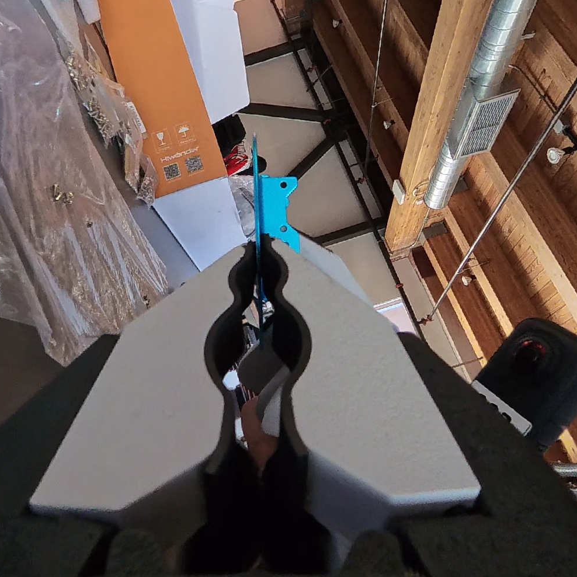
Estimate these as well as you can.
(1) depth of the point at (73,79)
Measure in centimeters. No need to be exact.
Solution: ~34 centimeters.
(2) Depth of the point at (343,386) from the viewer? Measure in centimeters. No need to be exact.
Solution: ~8 centimeters.
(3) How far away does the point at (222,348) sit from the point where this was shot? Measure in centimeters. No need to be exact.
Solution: ~10 centimeters.
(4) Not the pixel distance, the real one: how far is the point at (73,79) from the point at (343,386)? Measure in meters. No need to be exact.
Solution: ~0.35 meters.
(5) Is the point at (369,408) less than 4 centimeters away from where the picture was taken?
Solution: Nope.
